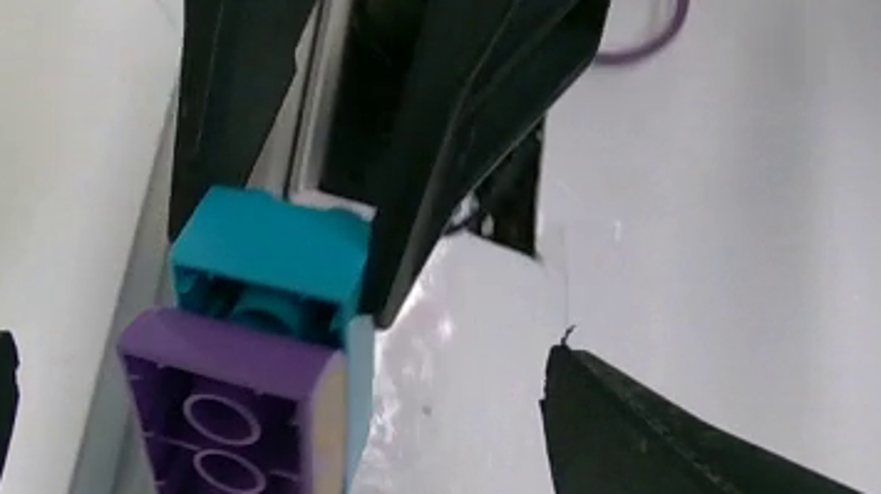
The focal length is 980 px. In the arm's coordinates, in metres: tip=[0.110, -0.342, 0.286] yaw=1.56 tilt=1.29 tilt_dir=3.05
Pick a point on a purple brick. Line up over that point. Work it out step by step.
Purple brick: at (234, 445)
Where the gripper would land: (273, 363)
Gap right in the image: about -0.002 m
Gap up in the image: about -0.009 m
Image right, in the arm's axes = (cos(yaw), sin(yaw)) = (cos(1.56), sin(1.56)) = (0.011, 1.000)
Image up, in the arm's axes = (-sin(yaw), cos(yaw)) = (-1.000, 0.011)
Move = gap right * image right + gap up * image up = -0.002 * (0.011, 1.000) + (-0.009) * (-1.000, 0.011) = (0.009, -0.002) m
New position = tip + move = (0.110, -0.342) + (0.009, -0.002) = (0.119, -0.344) m
Length of the move = sqrt(0.009^2 + (-0.002)^2) = 0.009 m
Lined up to begin with (within 0.02 m)? 0.009 < 0.02, so yes
